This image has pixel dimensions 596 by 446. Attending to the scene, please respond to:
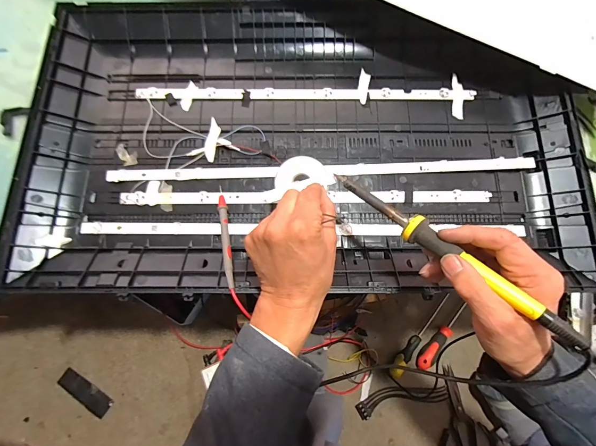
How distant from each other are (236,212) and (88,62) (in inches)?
12.60

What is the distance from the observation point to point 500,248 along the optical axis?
25.2 cm

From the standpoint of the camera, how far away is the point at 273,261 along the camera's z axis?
11.24 inches

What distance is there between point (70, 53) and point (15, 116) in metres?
0.118

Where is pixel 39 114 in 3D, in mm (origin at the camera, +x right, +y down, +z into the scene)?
(-347, -145, 408)

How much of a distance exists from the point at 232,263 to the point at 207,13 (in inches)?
14.73

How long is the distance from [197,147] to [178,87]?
102mm

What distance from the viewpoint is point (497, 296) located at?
0.248 metres

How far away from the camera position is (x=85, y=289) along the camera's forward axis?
0.348 metres

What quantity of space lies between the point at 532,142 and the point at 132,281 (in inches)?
21.77

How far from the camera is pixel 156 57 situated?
1.516 ft

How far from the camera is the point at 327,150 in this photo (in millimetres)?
436

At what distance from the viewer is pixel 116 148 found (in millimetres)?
430

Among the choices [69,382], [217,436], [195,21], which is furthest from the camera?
[69,382]

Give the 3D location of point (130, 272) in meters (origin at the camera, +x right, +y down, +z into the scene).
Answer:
(-0.200, 0.059, 0.366)

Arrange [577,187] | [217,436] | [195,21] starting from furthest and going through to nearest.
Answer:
[195,21] → [577,187] → [217,436]

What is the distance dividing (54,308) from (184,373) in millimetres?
309

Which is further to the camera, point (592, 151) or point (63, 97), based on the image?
point (592, 151)

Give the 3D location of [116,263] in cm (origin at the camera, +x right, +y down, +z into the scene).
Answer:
(-22.3, 5.0, 37.7)

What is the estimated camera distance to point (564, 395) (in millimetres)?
253

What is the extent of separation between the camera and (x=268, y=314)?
0.297 m

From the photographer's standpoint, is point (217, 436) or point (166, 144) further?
point (166, 144)

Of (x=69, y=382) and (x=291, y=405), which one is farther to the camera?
(x=69, y=382)
